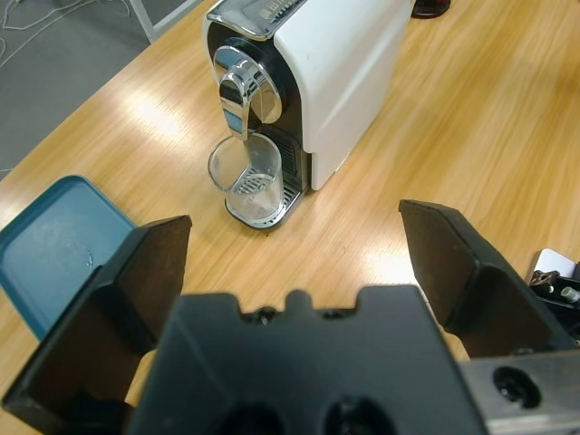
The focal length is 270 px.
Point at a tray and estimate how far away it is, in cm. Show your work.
Pixel: (53, 240)
Edges: (10, 298), (99, 193)
Apparent size = sqrt((99 - 10)^2 + (298 - 193)^2) = 138 px
Physical size: about 17.1 cm
Distance from the camera = focal length * physical size / apparent size = 270 * 17.1 / 138 = 33.5 cm
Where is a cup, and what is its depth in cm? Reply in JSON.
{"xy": [246, 172], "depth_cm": 35.0}
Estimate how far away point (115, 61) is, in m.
1.552
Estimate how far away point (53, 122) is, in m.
1.421
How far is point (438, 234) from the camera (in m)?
0.094
